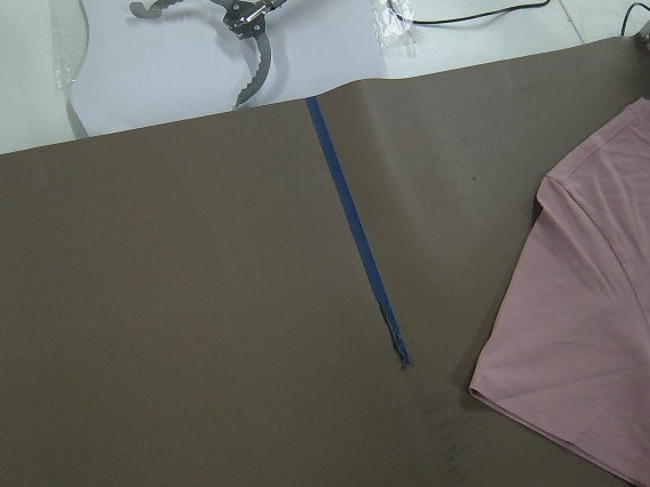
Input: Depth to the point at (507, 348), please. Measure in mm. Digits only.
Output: 424
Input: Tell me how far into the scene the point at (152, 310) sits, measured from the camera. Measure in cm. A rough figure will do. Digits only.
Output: 40
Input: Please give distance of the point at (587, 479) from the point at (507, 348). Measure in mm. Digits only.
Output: 114
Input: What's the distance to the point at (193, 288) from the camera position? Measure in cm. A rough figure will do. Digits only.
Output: 41
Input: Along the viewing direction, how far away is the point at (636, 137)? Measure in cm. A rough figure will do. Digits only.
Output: 52
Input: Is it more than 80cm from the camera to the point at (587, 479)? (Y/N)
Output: N
